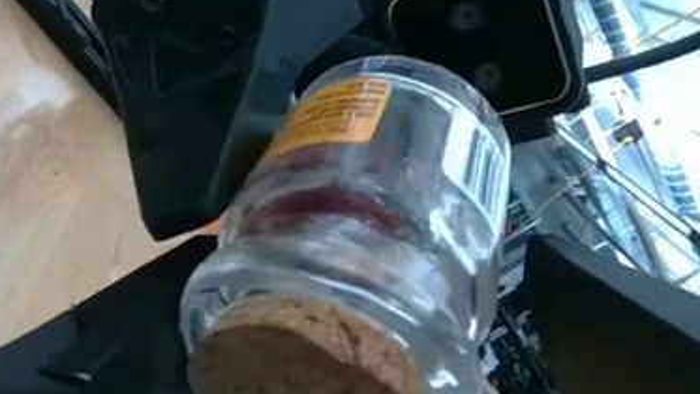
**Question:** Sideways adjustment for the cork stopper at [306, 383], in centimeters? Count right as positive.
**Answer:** -1.1

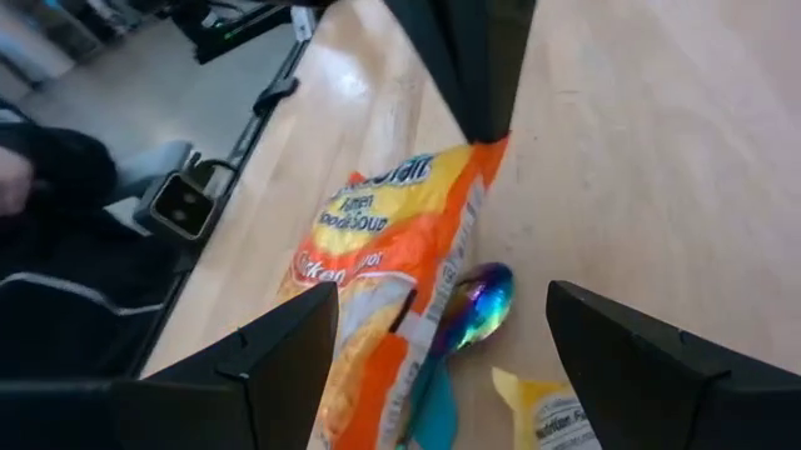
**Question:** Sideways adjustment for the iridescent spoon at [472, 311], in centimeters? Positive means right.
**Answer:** 1.7

